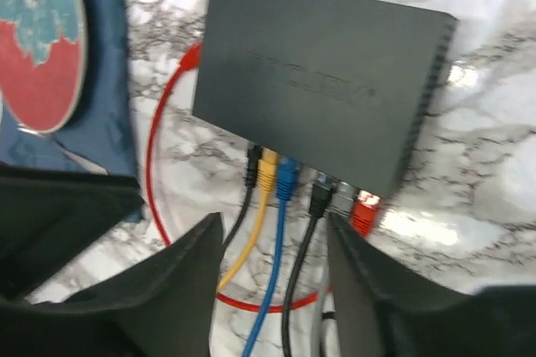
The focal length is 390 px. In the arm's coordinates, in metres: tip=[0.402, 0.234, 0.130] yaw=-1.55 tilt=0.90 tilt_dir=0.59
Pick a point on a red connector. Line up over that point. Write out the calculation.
Red connector: at (368, 202)
Where the gripper would land: (364, 185)
Error right in the image ≈ -0.001 m
Error up in the image ≈ -0.012 m
Image right, in the arm's axes = (cos(yaw), sin(yaw)) = (cos(-1.55), sin(-1.55)) = (0.021, -1.000)
Image up, in the arm's axes = (-sin(yaw), cos(yaw)) = (1.000, 0.021)
Move = error right · image right + error up · image up = -0.001 · (0.021, -1.000) + (-0.012) · (1.000, 0.021) = (-0.012, 0.001) m
Goal = tip + move = (0.402, 0.234) + (-0.012, 0.001) = (0.390, 0.235) m
Length of the move = √((-0.012)² + 0.001²) = 0.012 m
Lined up before moving (within 0.02 m)? 0.012 < 0.02, so yes
